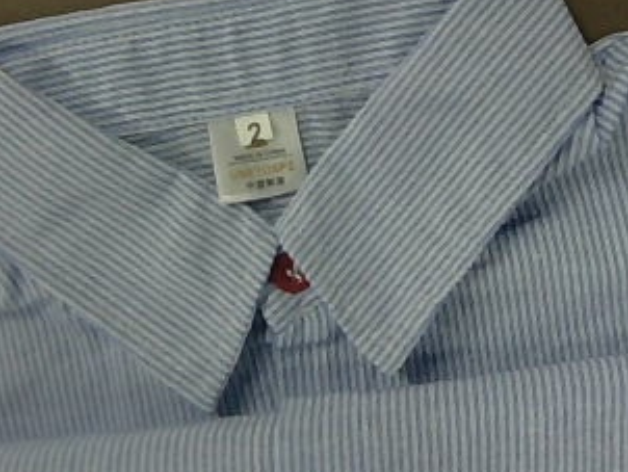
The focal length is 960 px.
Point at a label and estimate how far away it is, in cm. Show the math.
Pixel: (256, 146)
Opposite edges: (212, 161), (301, 149)
Apparent span = sqrt((301 - 212)^2 + (161 - 149)^2) = 90 px
True span: about 2.6 cm
Depth = focal length * true span / apparent span = 960 * 2.6 / 90 = 27.7 cm
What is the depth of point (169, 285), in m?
0.269
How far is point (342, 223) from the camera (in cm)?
26.6
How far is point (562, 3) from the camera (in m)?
0.260
